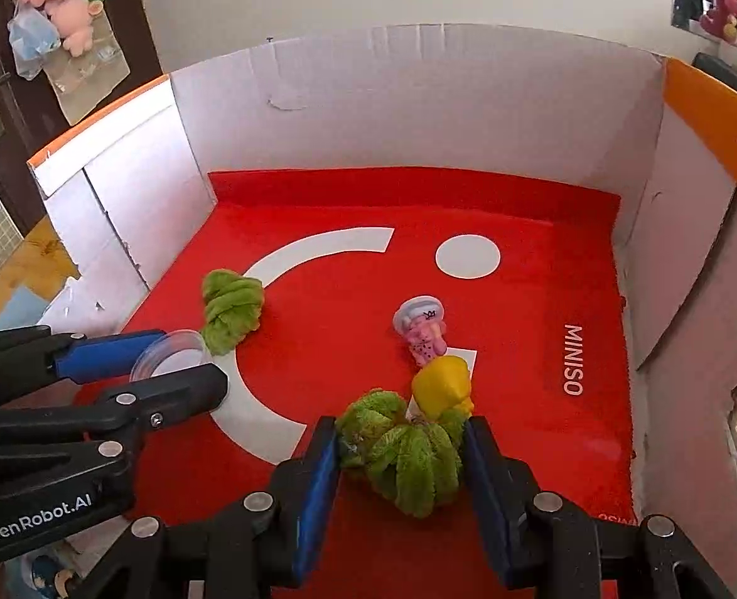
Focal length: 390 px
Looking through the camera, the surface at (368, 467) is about 10.0 cm away.
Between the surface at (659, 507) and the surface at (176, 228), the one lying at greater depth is the surface at (176, 228).
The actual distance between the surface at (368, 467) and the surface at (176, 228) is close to 20.8 cm.
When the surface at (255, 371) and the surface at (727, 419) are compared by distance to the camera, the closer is the surface at (727, 419).
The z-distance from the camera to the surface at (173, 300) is 20.4 cm.
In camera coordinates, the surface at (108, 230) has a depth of 18.5 cm.
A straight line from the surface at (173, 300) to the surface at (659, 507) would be 24.7 cm long.
